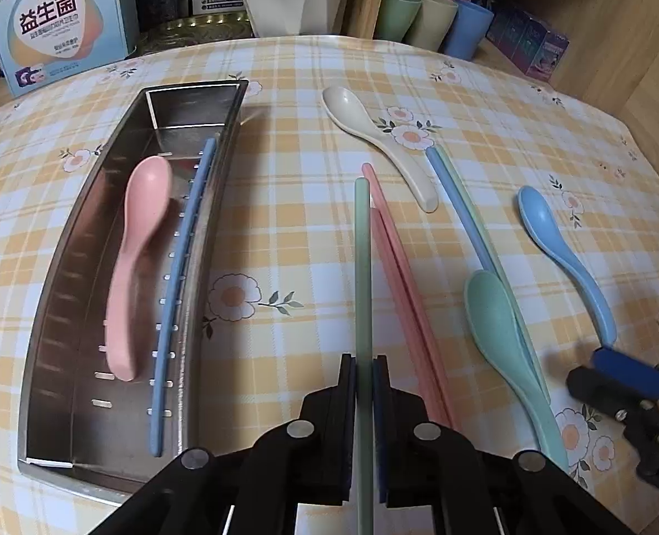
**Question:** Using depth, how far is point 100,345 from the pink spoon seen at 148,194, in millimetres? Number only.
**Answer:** 101

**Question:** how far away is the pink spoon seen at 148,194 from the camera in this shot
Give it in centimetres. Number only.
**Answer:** 20.3

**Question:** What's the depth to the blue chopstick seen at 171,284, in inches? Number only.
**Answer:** 7.3

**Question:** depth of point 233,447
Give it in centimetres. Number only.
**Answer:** 14.8

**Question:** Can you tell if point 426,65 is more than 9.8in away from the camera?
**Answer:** yes

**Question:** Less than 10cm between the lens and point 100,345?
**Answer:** no

